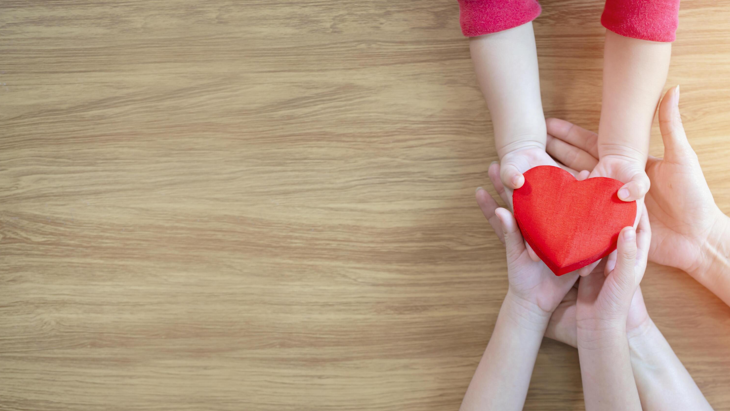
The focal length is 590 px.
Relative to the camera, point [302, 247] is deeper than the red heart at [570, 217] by 113 mm.
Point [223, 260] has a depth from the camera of 583 mm.
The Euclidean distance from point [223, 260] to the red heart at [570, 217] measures 331 mm.
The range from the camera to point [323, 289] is 579 mm.
